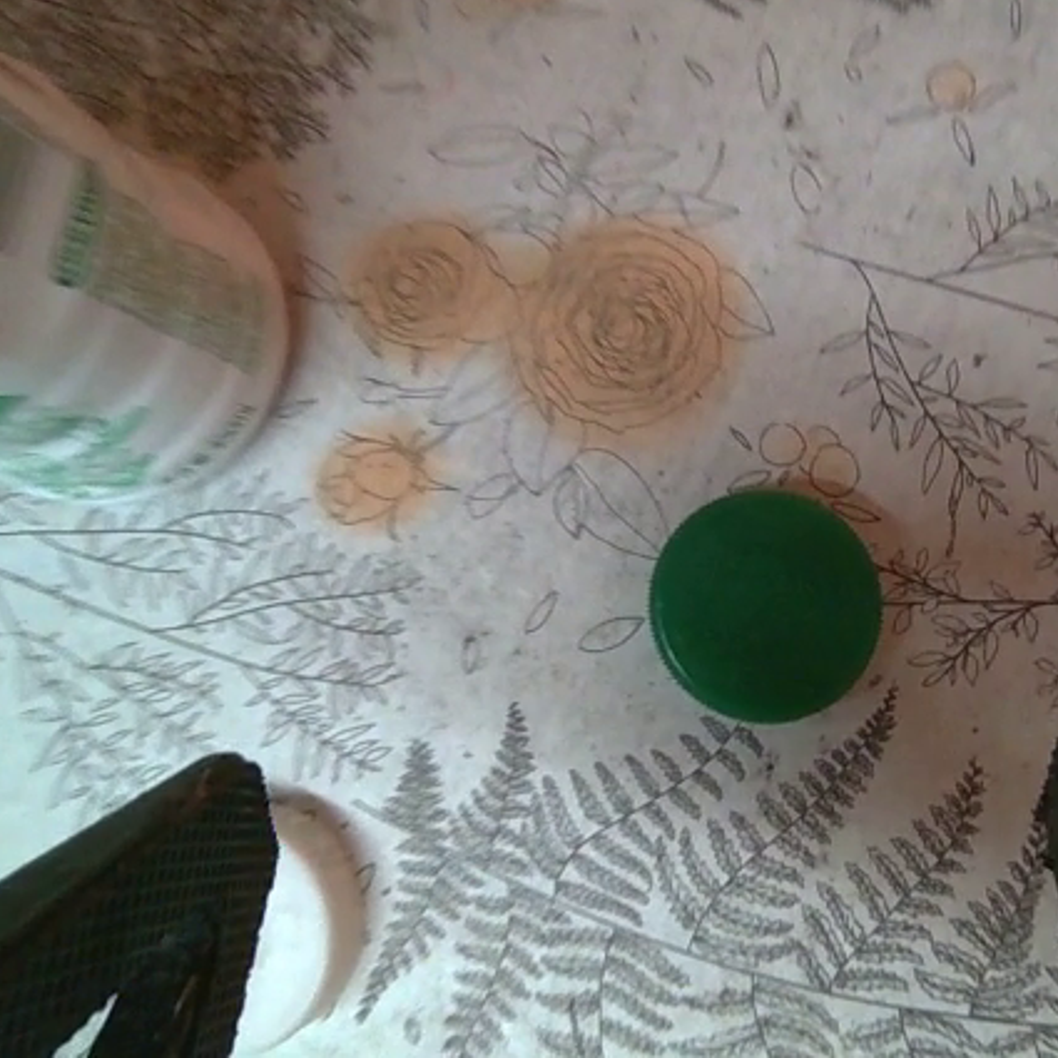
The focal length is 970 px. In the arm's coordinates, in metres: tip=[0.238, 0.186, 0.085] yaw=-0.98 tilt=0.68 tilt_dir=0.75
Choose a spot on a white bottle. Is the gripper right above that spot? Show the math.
White bottle: at (63, 317)
Spot straight below the gripper: (711, 740)
Error right in the image ≈ -0.082 m
Error up in the image ≈ 0.060 m
Image right, in the arm's axes = (cos(yaw), sin(yaw)) = (cos(-0.98), sin(-0.98)) = (0.557, -0.830)
Image up, in the arm's axes = (-sin(yaw), cos(yaw)) = (0.830, 0.557)
Move = error right × image right + error up × image up = -0.082 × (0.557, -0.830) + 0.060 × (0.830, 0.557) = (0.004, 0.101) m
New position = tip + move = (0.238, 0.186) + (0.004, 0.101) = (0.242, 0.287) m
Distance to move = √(0.004² + 0.101²) = 0.101 m
Lined up (within 0.02 m)? 0.101 ≥ 0.02, so no
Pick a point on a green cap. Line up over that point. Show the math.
Green cap: at (765, 583)
Spot straight below the gripper: (711, 740)
Error right in the image ≈ 0.010 m
Error up in the image ≈ 0.026 m
Image right, in the arm's axes = (cos(yaw), sin(yaw)) = (cos(-0.98), sin(-0.98)) = (0.557, -0.830)
Image up, in the arm's axes = (-sin(yaw), cos(yaw)) = (0.830, 0.557)
Move = error right × image right + error up × image up = 0.010 × (0.557, -0.830) + 0.026 × (0.830, 0.557) = (0.027, 0.006) m
New position = tip + move = (0.238, 0.186) + (0.027, 0.006) = (0.265, 0.192) m
Distance to move = √(0.027² + 0.006²) = 0.028 m
Already lined up (within 0.02 m)? 0.028 ≥ 0.02, so no
